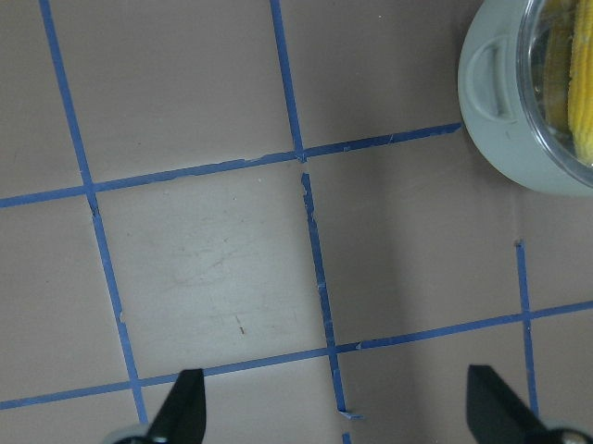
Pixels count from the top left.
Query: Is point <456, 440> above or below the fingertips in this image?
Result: below
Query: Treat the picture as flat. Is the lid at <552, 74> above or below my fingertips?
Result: above
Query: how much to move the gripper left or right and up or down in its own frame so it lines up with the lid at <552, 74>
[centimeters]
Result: right by 23.0 centimeters and up by 17.3 centimeters
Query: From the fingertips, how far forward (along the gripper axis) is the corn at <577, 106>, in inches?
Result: about 10.3 inches
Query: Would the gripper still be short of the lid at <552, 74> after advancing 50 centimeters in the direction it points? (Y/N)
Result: N
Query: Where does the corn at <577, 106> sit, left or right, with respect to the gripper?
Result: right
